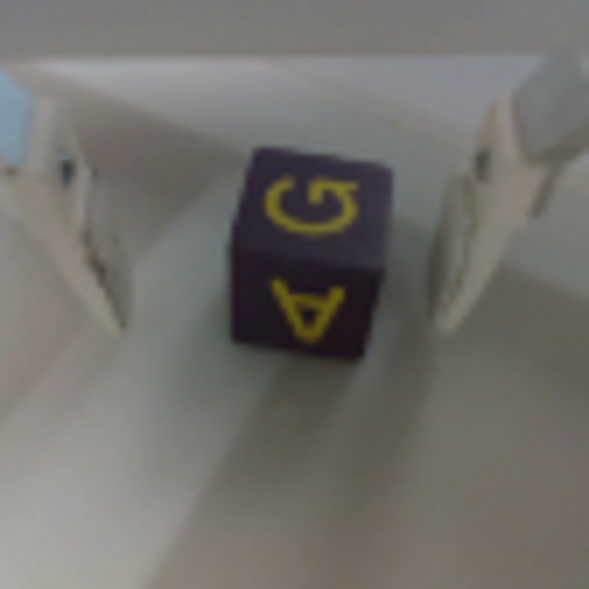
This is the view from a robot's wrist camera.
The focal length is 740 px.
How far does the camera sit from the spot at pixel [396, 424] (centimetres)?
17.2
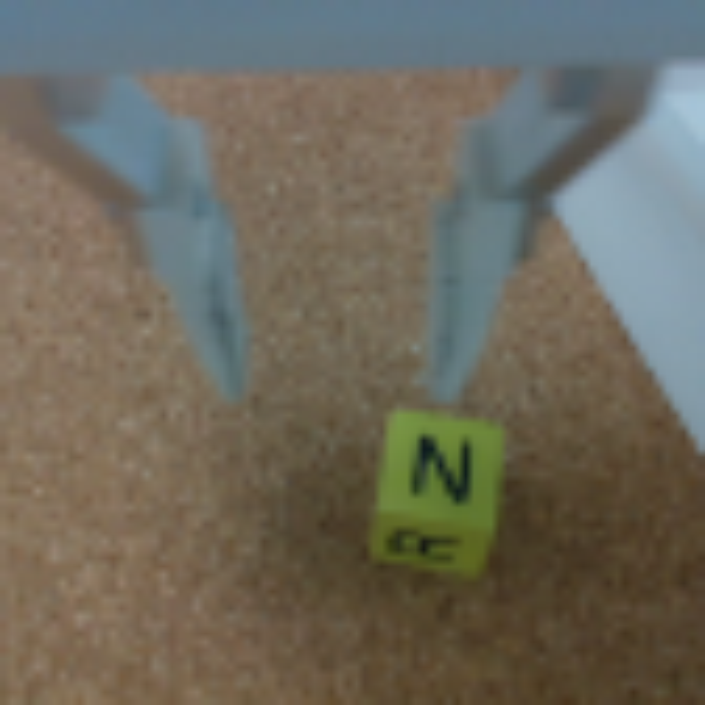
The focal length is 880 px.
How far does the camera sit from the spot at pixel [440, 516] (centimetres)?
25.0
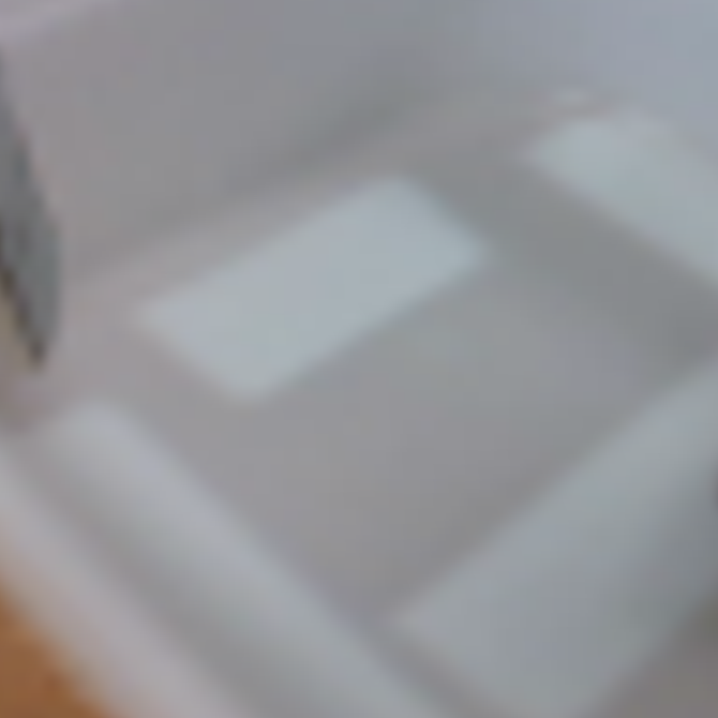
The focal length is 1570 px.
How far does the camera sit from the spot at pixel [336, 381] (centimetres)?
42.6
